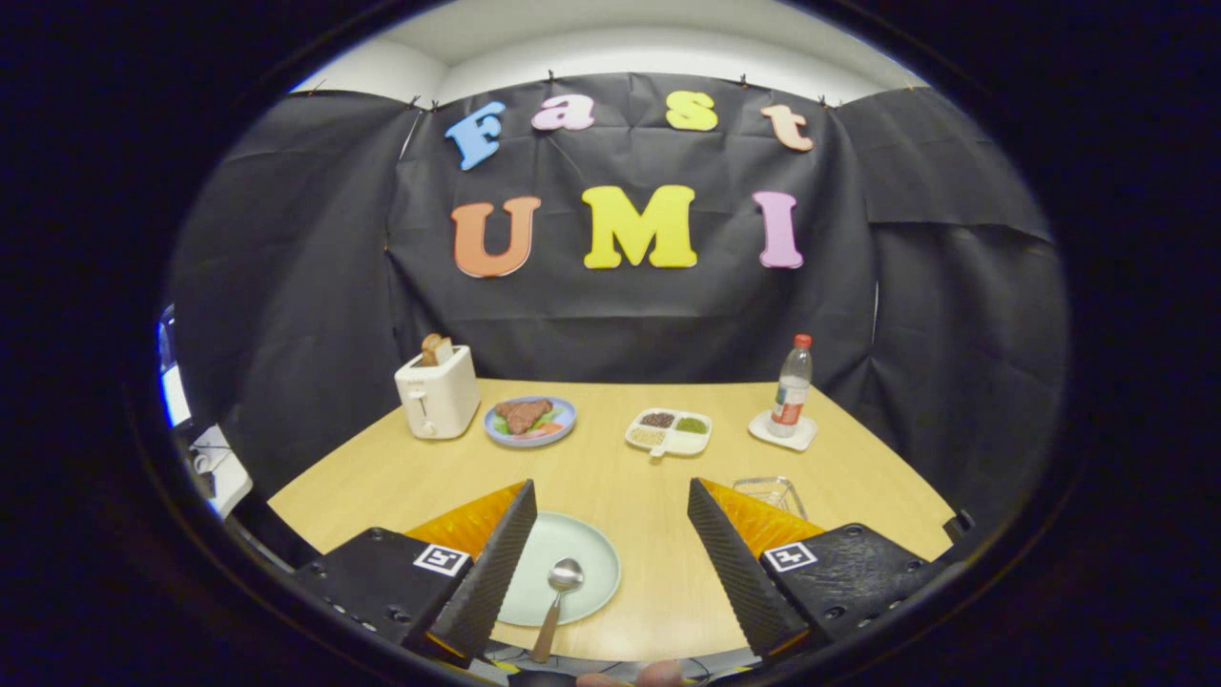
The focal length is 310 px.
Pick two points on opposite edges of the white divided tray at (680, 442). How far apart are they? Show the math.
Actual span ~ 15.6 cm
Opposite edges: (627, 430), (710, 436)
Span in the image = sqrt((710 - 627)**2 + (436 - 430)**2) = 83 px
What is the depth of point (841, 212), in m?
0.72
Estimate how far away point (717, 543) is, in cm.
9.1
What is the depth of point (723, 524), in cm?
9.3
